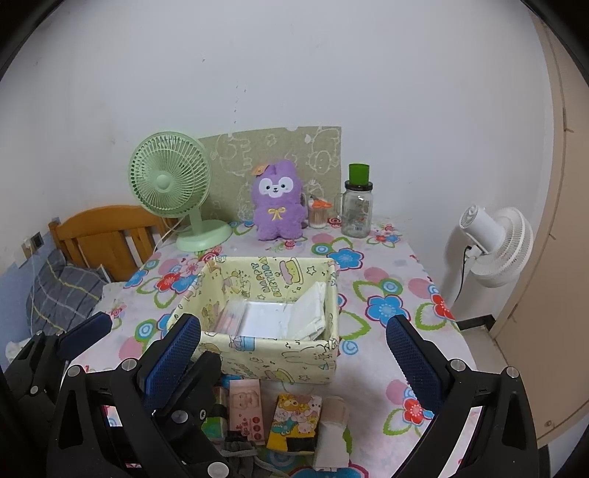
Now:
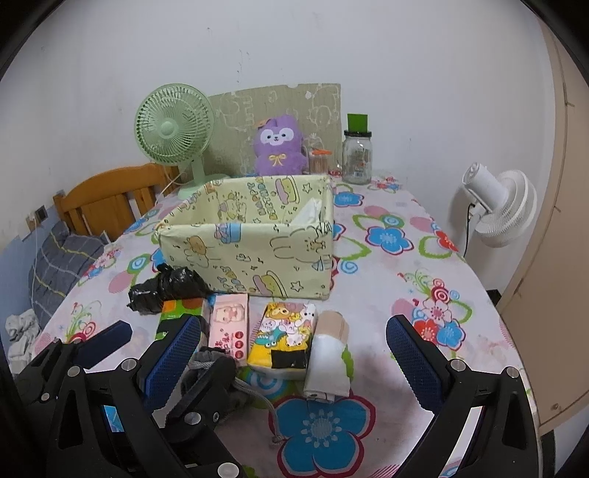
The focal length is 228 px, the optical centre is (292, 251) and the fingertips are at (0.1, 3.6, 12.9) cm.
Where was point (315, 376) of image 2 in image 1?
[321, 456]
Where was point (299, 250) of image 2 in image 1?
[308, 359]
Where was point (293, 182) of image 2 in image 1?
[297, 265]
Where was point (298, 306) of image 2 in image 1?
[306, 397]
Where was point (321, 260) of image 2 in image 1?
[327, 364]
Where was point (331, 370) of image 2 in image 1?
[334, 449]
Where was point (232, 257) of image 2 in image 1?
[246, 359]
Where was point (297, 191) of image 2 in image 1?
[301, 272]
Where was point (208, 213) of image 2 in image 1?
[213, 291]
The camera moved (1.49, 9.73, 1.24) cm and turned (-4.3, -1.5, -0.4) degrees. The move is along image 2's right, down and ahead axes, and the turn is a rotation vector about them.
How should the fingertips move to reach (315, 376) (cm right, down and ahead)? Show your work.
Match in image 1: (321, 456)
Lens distortion: too large to triangulate
Estimated depth ≈ 16.2 cm
Right of the camera ≈ 1.8 cm
Down from the camera ≈ 10.0 cm
From the fingertips = (right, down, depth) - fingertips = (1.8, 10.0, 16.2) - (0.1, 3.6, 12.9) = (1.7, 6.4, 3.3) cm
Would closing now pinch that exact spot? no
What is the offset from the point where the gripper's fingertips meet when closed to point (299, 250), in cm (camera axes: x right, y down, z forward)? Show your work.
Match in image 1: (308, 359)
Lens distortion: too large to triangulate
Estimated depth ≈ 21.5 cm
Right of the camera = (x - centre x) × depth / focal length = (299 - 292) × 21.5 / 228 = 0.7 cm
Down from the camera = (y - centre y) × depth / focal length = (250 - 251) × 21.5 / 228 = -0.1 cm
From the fingertips = (right, down, depth) - fingertips = (0.7, -0.1, 21.5) - (0.1, 3.6, 12.9) = (0.6, -3.7, 8.6) cm
Would closing now pinch that exact spot? no
